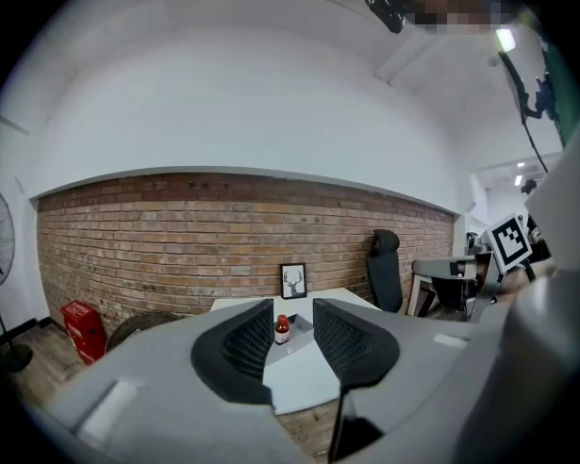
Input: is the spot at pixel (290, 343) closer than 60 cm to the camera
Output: Yes.
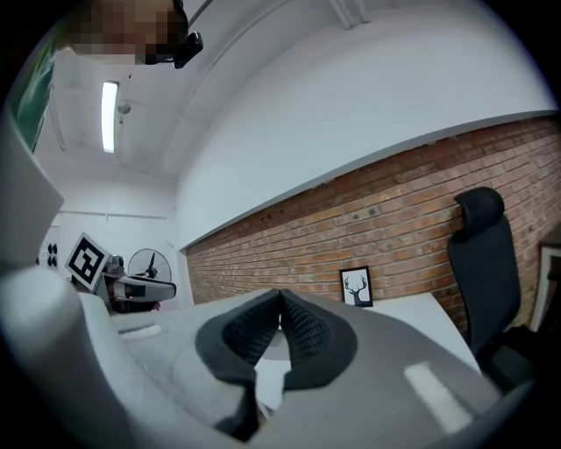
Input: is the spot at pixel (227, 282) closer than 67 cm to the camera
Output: No.
